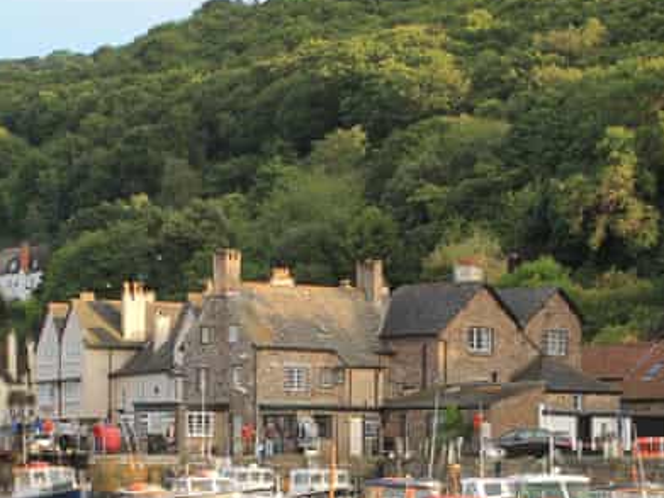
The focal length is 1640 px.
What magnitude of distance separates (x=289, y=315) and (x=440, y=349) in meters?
7.21

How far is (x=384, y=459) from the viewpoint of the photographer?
7171 centimetres

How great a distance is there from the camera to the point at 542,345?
75515 millimetres

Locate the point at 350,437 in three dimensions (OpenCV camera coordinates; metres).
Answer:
(0.85, 8.65, 74.99)

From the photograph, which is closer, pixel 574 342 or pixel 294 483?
pixel 294 483

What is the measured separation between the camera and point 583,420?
232ft

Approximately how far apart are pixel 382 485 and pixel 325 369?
19.4m

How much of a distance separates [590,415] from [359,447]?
10925 millimetres

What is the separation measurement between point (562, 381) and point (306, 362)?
11.7 m

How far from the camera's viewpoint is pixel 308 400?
74473 mm

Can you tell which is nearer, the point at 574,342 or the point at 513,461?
the point at 513,461

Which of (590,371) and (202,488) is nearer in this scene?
(202,488)

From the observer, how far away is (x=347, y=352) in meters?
75.3

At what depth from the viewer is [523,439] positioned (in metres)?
65.8

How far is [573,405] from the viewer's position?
70.6m

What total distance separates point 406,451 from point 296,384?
19.5ft

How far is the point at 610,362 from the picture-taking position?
251 feet

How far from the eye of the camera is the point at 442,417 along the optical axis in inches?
2774

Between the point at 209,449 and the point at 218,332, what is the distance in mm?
5472

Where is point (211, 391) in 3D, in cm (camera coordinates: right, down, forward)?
(-565, 669, 7652)

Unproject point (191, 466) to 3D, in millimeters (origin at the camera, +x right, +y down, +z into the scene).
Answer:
(-6057, 9344, 70054)
